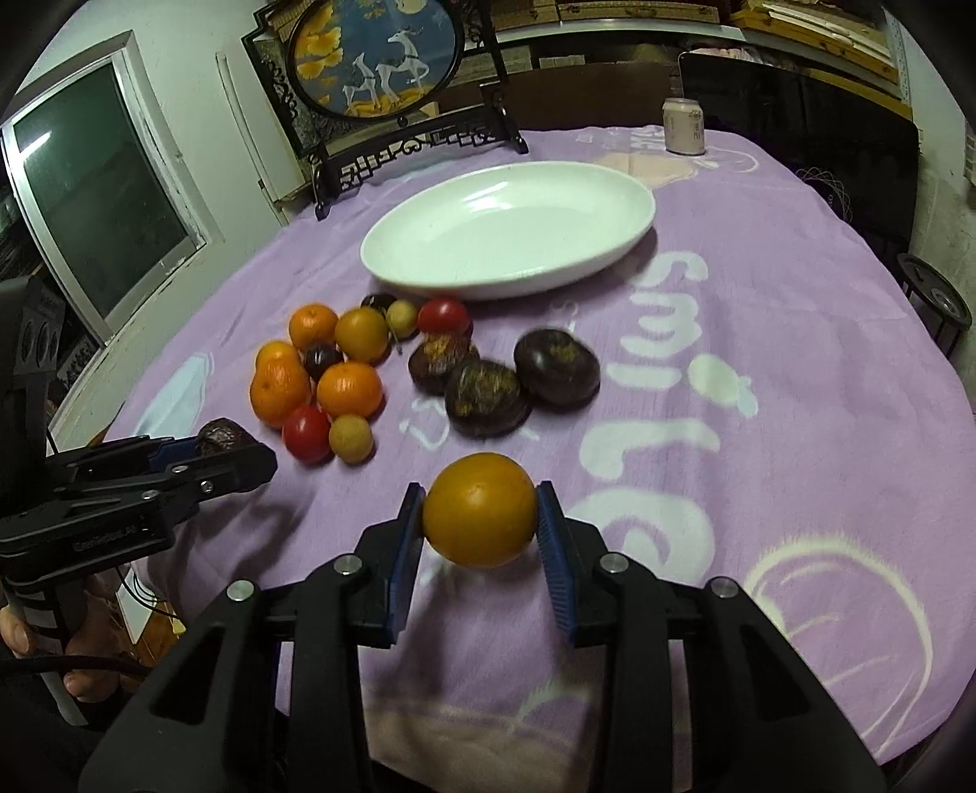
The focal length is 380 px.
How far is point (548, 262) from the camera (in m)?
0.262
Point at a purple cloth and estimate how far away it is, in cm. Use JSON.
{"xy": [778, 433], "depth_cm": 13.6}
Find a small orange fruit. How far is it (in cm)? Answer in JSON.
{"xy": [351, 389], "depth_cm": 19.8}
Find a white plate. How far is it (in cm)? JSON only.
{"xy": [526, 227], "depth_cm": 31.2}
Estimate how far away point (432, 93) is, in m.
0.489
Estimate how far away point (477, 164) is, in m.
0.539
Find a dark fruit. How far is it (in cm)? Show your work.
Pixel: (486, 400)
Edge pixels: (445, 406), (526, 389)
Size in the image = sqrt((526 - 445)^2 + (406 - 389)^2) = 83 px
Actual size: about 3.9 cm
Distance = focal length * actual size / size in the image = 380 * 3.9 / 83 = 17.9 cm
